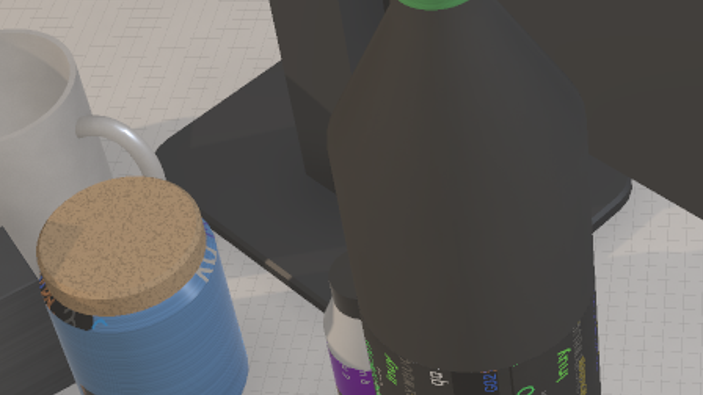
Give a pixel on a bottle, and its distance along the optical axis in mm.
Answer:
(471, 243), 540 mm

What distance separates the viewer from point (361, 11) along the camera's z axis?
75.9 cm

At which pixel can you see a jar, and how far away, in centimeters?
(142, 309), 71.1 centimeters

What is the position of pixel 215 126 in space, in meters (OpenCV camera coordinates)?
(-0.074, -0.039, 0.914)

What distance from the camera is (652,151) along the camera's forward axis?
2.218 ft

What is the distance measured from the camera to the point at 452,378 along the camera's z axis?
1.938 feet

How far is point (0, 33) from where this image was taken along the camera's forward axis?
826mm

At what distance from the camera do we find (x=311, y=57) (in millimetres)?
796

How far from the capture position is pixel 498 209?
531 millimetres

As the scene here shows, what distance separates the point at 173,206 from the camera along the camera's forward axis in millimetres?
735

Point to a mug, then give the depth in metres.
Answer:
(24, 162), 0.782 metres

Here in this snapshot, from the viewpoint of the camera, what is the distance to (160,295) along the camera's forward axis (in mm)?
711

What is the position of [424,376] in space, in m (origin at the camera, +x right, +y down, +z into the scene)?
(0.026, 0.064, 0.596)
